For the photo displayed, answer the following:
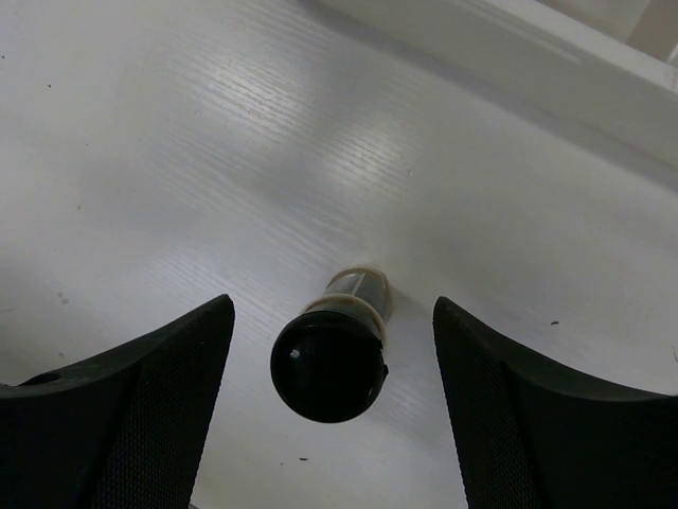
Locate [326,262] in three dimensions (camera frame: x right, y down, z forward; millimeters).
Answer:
(-13, 6, 246)

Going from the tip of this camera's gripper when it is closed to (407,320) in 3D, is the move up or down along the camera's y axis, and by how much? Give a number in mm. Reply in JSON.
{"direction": "down", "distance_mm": 21}

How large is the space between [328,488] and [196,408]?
0.618ft

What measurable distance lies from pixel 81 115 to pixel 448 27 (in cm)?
22.6

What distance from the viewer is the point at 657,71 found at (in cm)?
12.7

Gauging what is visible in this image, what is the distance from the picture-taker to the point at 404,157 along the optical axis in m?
0.232

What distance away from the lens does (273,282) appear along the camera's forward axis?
253 mm

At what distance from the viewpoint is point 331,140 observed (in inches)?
9.31

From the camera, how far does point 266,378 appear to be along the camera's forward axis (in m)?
0.262

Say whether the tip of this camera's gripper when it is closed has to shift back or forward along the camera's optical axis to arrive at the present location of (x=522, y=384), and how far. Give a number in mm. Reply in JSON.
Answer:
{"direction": "back", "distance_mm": 76}

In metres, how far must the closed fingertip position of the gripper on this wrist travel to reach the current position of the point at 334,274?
0.097

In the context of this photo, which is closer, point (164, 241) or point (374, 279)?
point (374, 279)

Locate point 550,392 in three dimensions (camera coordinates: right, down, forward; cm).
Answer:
(3.2, 2.2, 6.5)

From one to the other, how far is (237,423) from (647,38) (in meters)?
0.315

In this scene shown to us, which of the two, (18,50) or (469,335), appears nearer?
(469,335)

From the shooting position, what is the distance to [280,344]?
145mm

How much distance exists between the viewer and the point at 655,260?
219mm

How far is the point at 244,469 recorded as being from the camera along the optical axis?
0.273 meters

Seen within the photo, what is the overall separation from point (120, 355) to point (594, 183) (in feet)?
0.752

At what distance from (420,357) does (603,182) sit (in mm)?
138

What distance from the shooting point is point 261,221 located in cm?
24.9

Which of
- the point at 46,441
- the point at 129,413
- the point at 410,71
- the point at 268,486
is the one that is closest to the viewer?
the point at 46,441

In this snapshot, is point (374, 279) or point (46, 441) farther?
point (374, 279)

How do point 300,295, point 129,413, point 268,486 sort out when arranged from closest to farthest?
point 129,413
point 300,295
point 268,486

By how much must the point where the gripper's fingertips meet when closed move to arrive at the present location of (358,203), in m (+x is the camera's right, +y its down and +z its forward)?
(0.012, -0.047, 0.090)

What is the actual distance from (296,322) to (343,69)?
0.502 feet

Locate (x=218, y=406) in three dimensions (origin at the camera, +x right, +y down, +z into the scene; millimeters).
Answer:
(-84, 101, 269)
